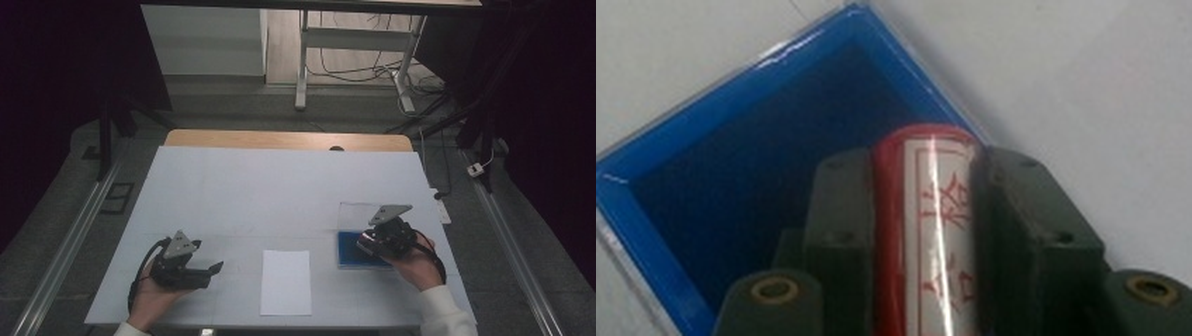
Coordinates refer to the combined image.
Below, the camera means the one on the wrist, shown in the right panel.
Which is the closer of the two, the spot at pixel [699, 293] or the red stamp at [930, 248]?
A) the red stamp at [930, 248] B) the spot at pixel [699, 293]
A
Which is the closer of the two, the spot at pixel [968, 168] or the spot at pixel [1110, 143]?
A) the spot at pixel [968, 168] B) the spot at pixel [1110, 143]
A
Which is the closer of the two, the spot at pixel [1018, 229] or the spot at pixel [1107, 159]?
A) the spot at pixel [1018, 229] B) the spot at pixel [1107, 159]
A
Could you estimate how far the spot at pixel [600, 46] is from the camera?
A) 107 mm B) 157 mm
B
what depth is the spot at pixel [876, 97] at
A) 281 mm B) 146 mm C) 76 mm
B
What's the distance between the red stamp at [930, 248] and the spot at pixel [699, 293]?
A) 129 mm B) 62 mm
B
